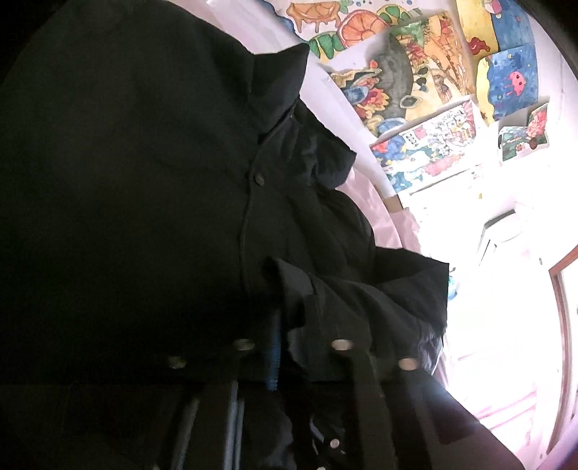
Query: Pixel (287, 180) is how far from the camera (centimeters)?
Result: I'd estimate 24.7 centimetres.
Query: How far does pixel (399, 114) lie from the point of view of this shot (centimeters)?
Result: Estimated at 45.4 centimetres.
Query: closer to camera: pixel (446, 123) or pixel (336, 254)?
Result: It looks like pixel (336, 254) is nearer.
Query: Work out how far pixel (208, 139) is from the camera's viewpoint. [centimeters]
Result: It's about 14.6 centimetres away.
